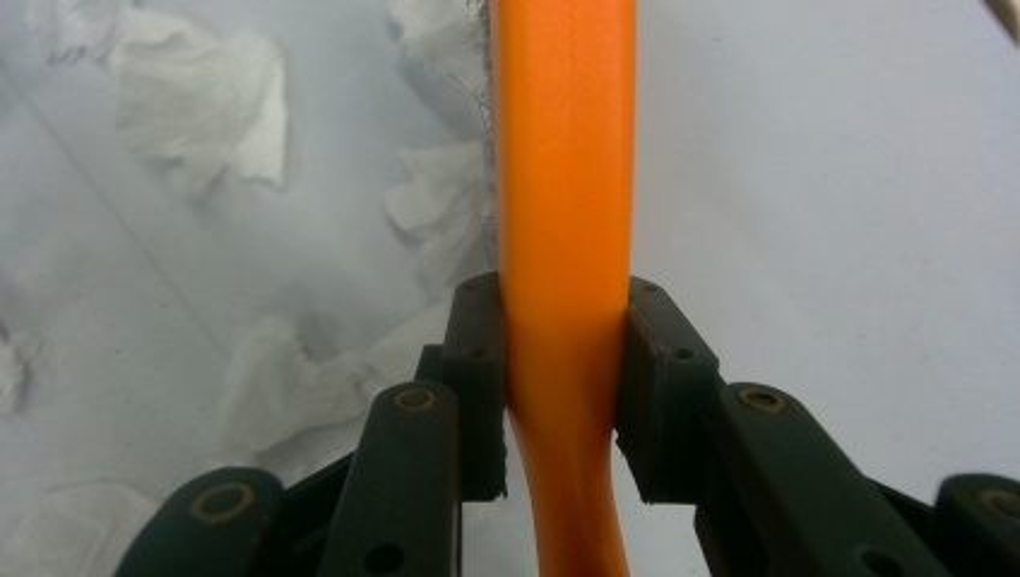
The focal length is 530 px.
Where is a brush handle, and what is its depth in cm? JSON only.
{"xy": [566, 181], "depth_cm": 8.2}
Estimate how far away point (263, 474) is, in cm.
6.2
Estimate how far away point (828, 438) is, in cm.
6.3
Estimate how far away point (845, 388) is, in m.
0.183
